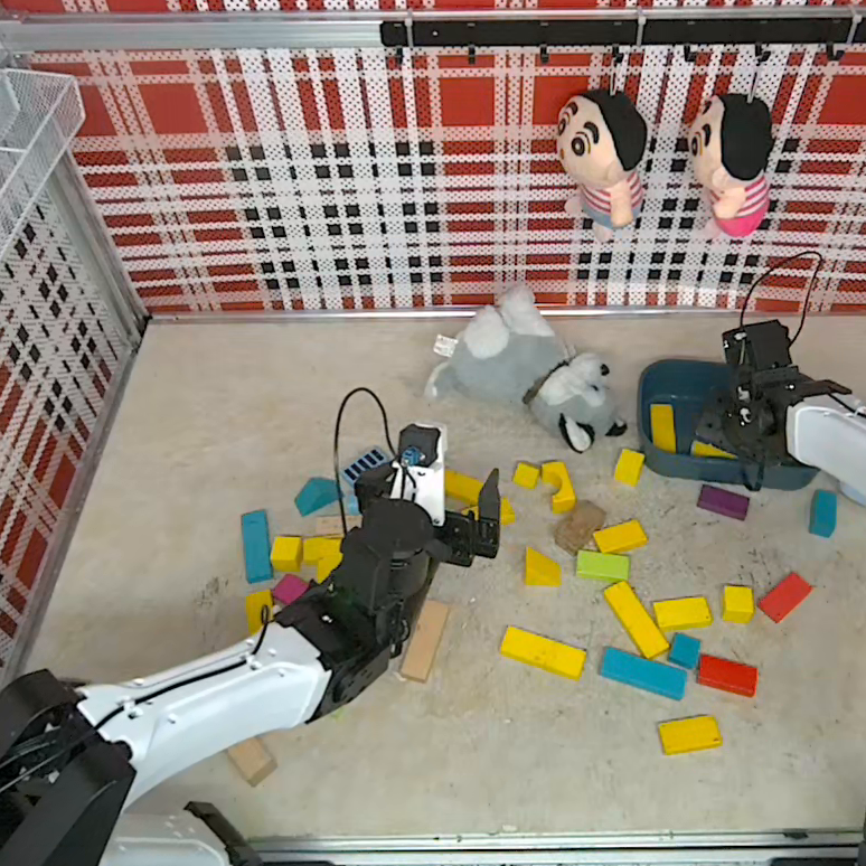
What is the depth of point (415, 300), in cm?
129.0
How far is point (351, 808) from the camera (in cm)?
81.2
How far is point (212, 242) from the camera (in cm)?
118.2
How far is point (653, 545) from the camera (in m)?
0.995
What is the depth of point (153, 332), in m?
1.256
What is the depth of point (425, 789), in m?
0.820
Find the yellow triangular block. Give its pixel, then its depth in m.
(538, 570), 0.958 m
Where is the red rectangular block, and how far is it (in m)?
(737, 679), 0.886 m
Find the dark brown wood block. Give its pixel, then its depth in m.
(574, 534), 0.970 m
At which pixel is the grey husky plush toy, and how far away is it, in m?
(508, 347), 1.062 m
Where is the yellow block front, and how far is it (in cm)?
(699, 732), 84.6 cm
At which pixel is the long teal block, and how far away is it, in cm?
(620, 667), 90.1 cm
